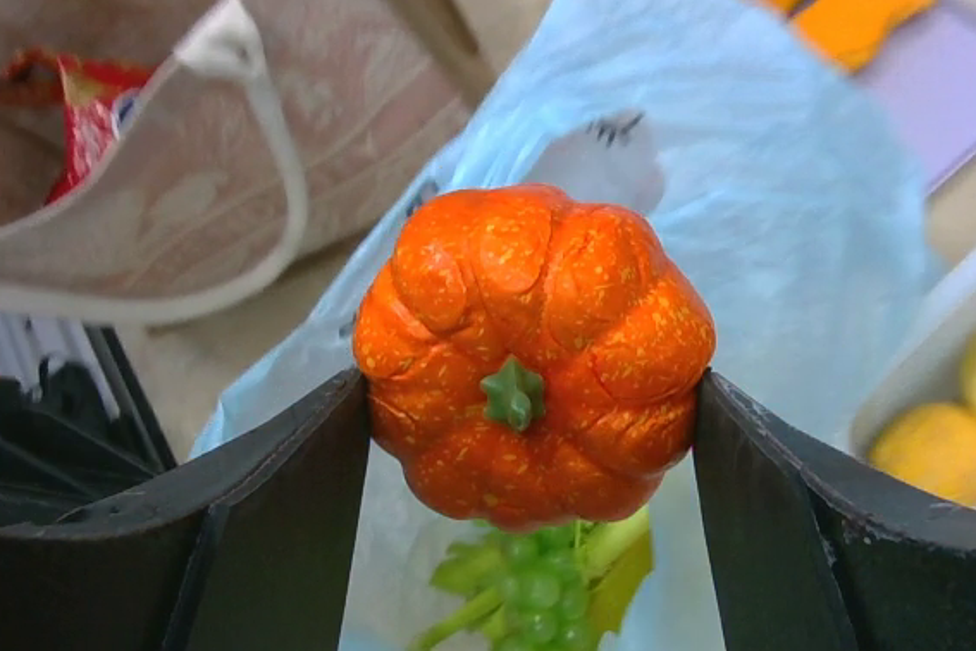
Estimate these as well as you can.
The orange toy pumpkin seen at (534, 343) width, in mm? Just about 68 mm.
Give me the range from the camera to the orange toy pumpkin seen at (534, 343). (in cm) Approximately 12.8 cm.
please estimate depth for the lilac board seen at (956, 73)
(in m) Looks like 0.466 m.
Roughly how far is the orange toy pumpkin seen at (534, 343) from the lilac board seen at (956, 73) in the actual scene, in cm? Around 47.7 cm, point to point.
